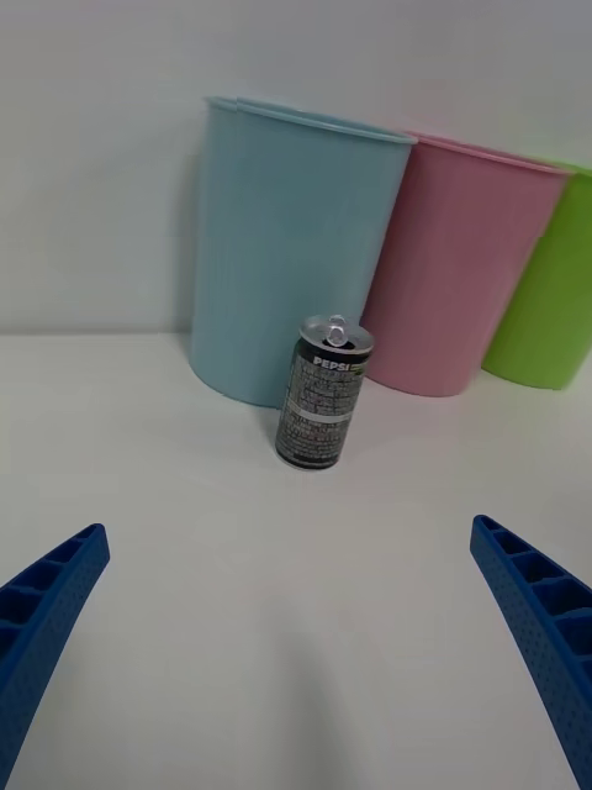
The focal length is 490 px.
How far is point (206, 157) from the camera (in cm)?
36.1
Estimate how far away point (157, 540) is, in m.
0.280
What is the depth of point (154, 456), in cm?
34.5
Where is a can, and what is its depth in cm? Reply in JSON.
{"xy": [327, 372], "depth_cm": 31.7}
